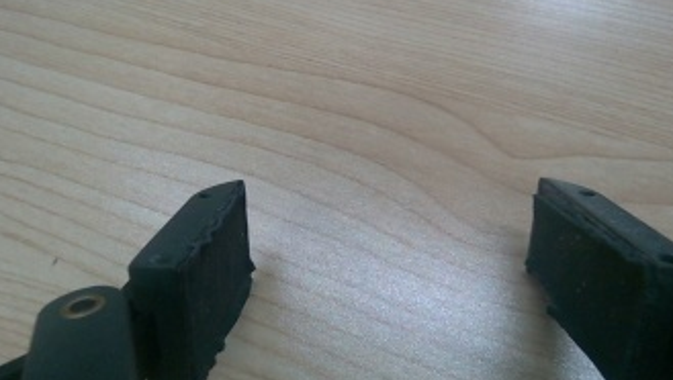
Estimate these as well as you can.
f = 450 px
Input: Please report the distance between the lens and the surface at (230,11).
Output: 16.3 cm
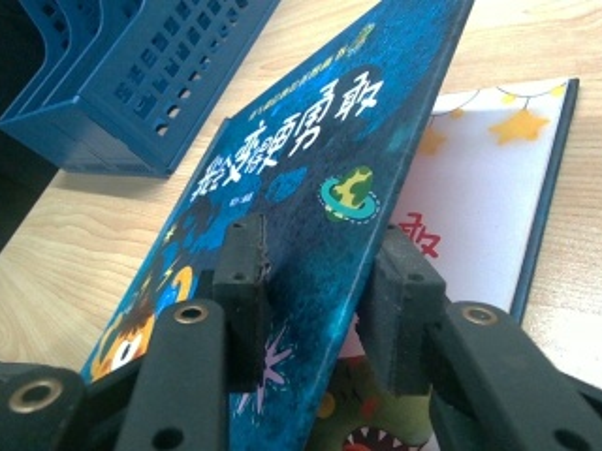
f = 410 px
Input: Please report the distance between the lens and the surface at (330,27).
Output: 30.8 cm
